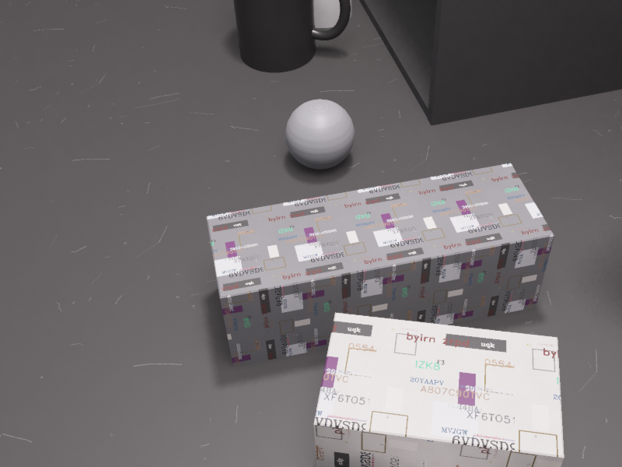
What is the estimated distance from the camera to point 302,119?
2.018 ft

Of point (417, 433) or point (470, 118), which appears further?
point (470, 118)

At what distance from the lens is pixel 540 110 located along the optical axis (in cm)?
69.3

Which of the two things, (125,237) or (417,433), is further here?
(125,237)

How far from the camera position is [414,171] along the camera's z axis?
0.644 meters

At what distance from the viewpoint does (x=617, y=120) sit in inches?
26.75

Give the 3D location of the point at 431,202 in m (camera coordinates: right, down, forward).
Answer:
(0.079, -0.020, 0.512)

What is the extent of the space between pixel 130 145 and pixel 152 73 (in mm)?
110

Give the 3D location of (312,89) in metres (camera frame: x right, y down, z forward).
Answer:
(0.001, -0.135, 0.729)

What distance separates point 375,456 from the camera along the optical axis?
42.8 cm

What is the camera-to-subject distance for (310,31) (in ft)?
2.436

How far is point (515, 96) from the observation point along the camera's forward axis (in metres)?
0.685

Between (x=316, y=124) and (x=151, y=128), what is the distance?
17.3cm

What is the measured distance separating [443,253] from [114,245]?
0.261 m

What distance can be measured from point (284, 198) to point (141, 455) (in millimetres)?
239

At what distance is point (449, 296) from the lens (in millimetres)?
510

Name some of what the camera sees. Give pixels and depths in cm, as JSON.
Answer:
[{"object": "ball", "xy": [319, 134], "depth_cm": 61.0}]

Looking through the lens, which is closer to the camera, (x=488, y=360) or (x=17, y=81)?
(x=488, y=360)
